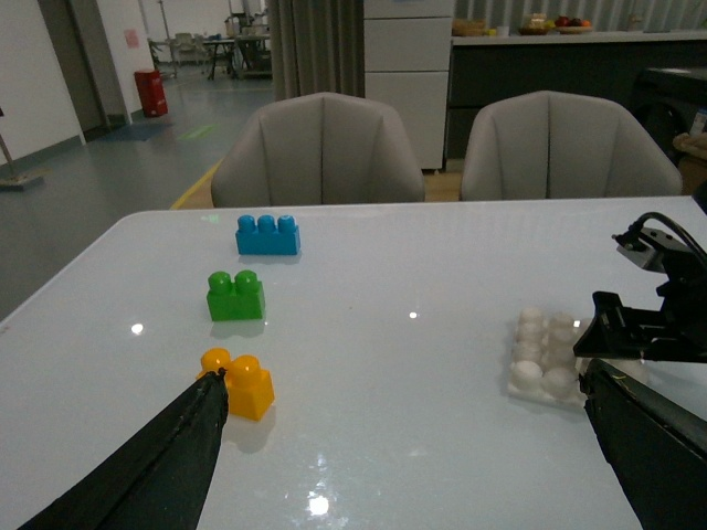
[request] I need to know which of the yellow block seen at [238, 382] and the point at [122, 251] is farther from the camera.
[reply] the point at [122, 251]
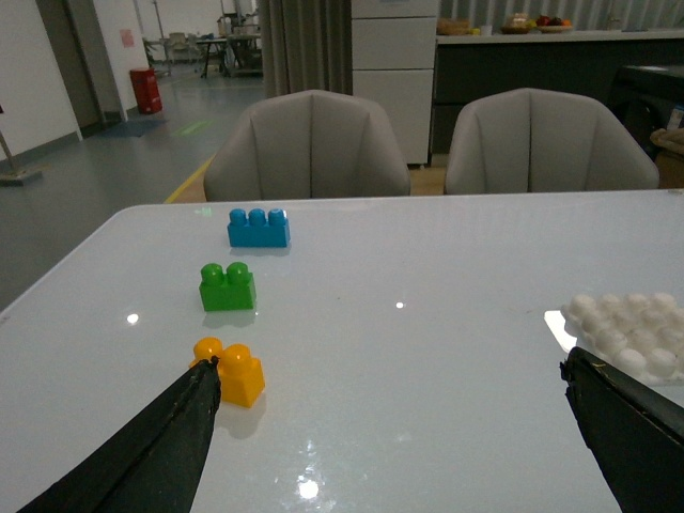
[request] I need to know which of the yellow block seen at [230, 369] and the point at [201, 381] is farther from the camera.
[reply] the yellow block seen at [230, 369]
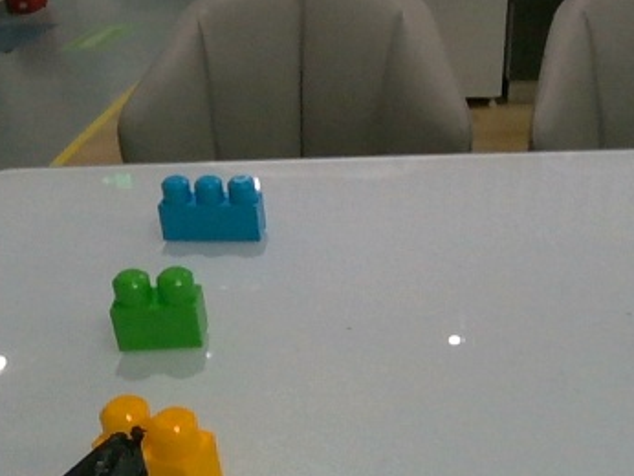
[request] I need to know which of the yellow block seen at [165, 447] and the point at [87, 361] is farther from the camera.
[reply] the point at [87, 361]
